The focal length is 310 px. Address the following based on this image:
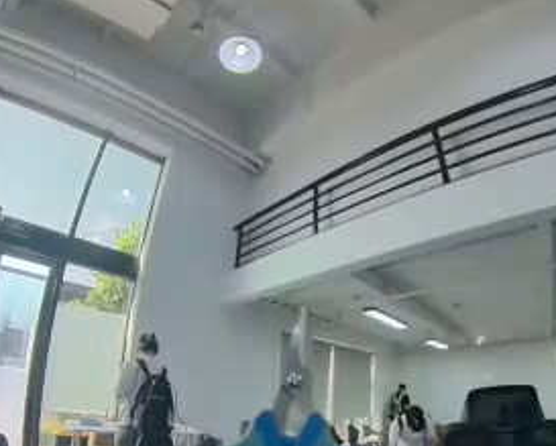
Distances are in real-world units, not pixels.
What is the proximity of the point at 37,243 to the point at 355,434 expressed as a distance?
679.9cm

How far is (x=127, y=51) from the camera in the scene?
4.658 metres

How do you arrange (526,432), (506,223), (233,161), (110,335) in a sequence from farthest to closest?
(233,161) > (110,335) > (506,223) > (526,432)

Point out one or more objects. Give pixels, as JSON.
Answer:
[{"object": "blades", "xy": [296, 361]}]

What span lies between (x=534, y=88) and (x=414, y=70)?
1570 mm

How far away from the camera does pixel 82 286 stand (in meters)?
3.528

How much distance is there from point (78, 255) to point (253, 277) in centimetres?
232.4

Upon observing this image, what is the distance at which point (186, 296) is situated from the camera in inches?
163.98

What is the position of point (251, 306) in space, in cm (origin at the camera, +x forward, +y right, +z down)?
(487.8, -44.3, 134.5)

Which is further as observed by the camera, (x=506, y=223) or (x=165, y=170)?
(x=165, y=170)

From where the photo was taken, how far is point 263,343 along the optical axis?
4.779m

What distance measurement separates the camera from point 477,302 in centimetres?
416.6

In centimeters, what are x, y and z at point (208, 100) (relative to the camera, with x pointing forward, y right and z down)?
(559.2, -121.7, -221.6)

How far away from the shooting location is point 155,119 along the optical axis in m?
4.709

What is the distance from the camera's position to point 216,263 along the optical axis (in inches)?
186.35

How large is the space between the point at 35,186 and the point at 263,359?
165.00 inches

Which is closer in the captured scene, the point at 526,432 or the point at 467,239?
the point at 526,432

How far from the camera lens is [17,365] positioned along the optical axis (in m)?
2.617
